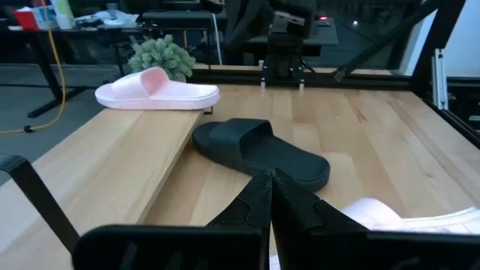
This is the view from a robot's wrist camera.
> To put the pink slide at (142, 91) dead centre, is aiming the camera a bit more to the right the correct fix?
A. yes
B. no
B. no
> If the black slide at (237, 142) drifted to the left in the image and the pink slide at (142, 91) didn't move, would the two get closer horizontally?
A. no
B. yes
B. yes
